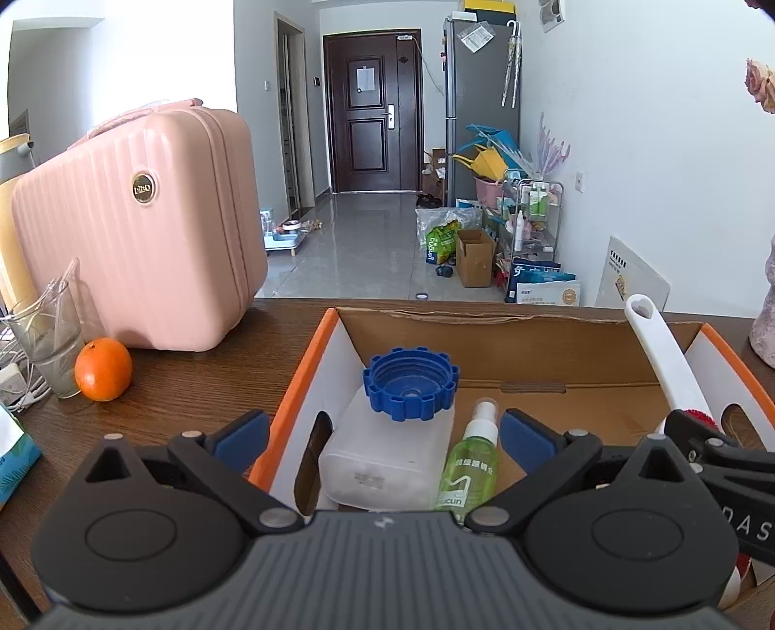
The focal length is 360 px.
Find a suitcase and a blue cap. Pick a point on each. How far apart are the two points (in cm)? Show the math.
Suitcase: at (151, 200), depth ~ 23.8 cm
Blue cap: at (407, 384), depth ~ 20.5 cm
Gap across the image ~ 24.4 cm
Depth gap = 23.8 - 20.5 = 3.3 cm
Distance = sqrt(gap across the image**2 + depth gap**2) = sqrt(24.4**2 + 3.3**2) = 24.6 cm
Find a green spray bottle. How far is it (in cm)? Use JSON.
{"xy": [469, 475], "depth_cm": 18.3}
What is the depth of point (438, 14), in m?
3.066
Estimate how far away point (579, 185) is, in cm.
142.8
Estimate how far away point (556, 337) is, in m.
0.258
